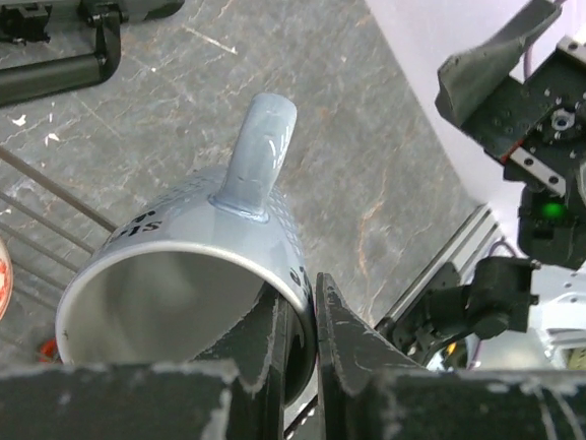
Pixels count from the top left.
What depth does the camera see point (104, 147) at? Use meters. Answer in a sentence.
Seen from the camera, point (104, 147) lies at a depth of 0.391 meters.
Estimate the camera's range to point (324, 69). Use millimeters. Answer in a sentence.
Along the camera's viewing axis, point (324, 69) is 620 millimeters out.
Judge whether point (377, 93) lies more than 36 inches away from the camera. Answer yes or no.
no
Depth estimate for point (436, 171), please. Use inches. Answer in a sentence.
From the viewpoint of this photo, point (436, 171) is 28.8 inches away.
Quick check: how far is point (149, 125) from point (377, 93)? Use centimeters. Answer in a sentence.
Taking depth into account, point (149, 125) and point (377, 93) are 39.3 centimeters apart.
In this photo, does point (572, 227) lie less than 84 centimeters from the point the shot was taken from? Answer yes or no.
yes
